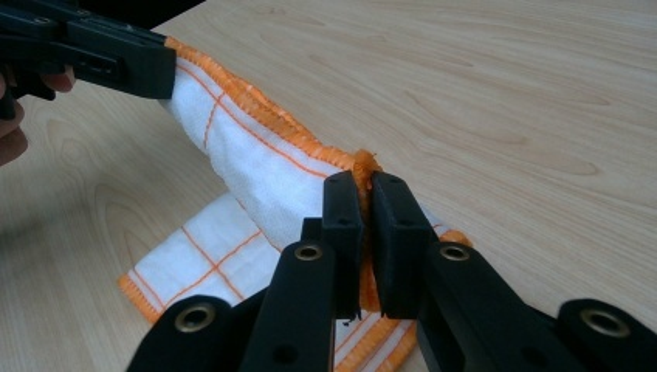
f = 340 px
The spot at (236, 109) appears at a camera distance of 0.126 m.
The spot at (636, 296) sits 0.151 m from the camera.
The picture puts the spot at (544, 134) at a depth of 0.220 m.
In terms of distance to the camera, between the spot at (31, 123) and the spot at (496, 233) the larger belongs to the spot at (31, 123).
